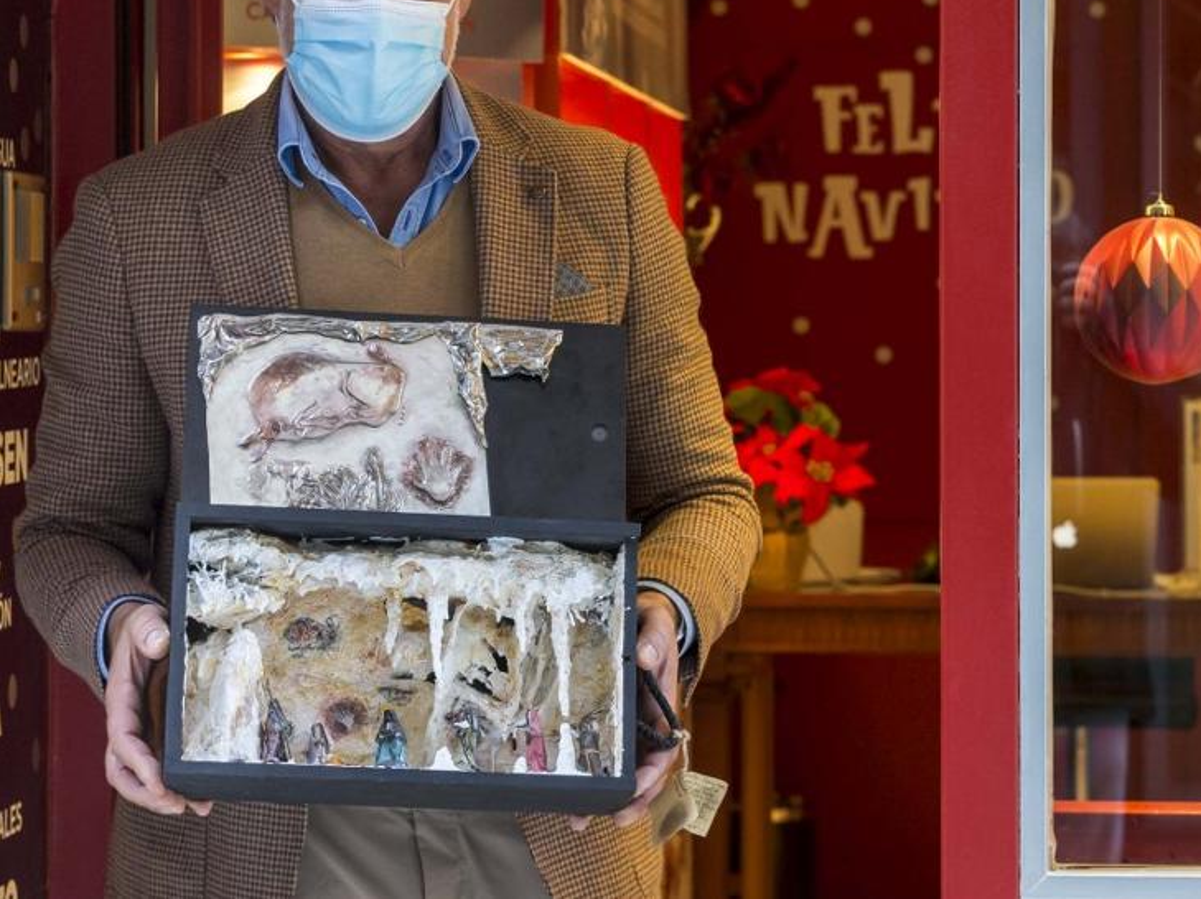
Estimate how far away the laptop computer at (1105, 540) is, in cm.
264.3
